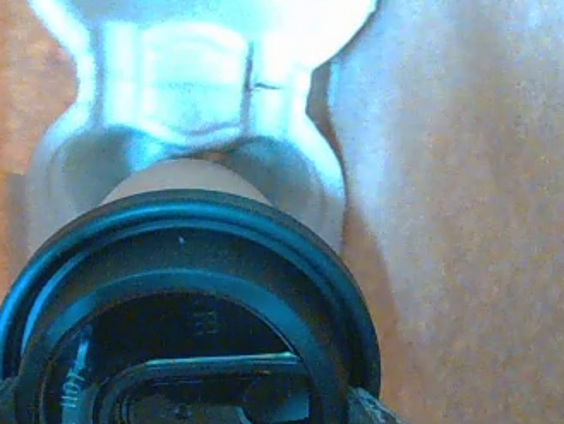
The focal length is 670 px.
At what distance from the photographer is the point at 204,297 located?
0.437 feet

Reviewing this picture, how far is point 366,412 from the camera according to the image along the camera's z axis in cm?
12.0

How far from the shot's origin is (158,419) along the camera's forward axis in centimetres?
13.6

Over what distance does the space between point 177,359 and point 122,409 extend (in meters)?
0.016

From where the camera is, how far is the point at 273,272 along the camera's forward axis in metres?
0.134

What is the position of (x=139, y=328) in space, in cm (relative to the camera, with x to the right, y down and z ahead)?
(-2.9, 2.4, 13.3)

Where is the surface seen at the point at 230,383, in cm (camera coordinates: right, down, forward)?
(-1.1, 3.6, 13.6)

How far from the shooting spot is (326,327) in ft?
0.450

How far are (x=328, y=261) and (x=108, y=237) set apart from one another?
1.82 inches

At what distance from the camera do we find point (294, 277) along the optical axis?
137 millimetres

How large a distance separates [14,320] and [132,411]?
33mm

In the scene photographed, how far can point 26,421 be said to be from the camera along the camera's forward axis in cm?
12.9

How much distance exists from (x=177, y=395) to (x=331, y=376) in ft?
0.106

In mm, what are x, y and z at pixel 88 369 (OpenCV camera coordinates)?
(-40, 32, 131)

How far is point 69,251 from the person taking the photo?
138 millimetres

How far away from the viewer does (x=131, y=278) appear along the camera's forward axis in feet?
0.416

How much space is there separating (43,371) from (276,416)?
0.161 ft
